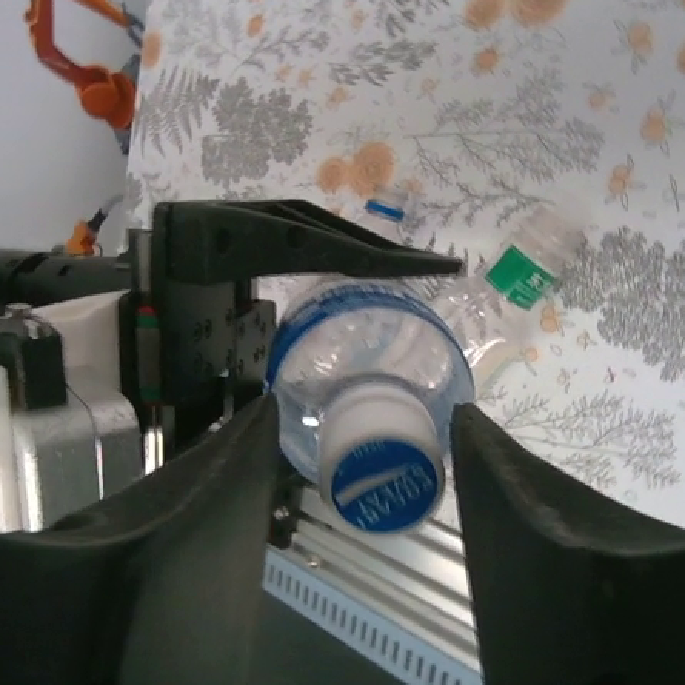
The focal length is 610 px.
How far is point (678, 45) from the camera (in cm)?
35.6
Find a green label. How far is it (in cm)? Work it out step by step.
Position in the image: (521, 273)
Edge pixels: (498, 260), (541, 296)
Apparent size = sqrt((541 - 498)^2 + (296 - 260)^2) = 56 px
Actual size: about 3.5 cm
Distance from the camera = focal length * actual size / apparent size = 610 * 3.5 / 56 = 38.1 cm
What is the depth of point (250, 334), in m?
0.236
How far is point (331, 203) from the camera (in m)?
0.518
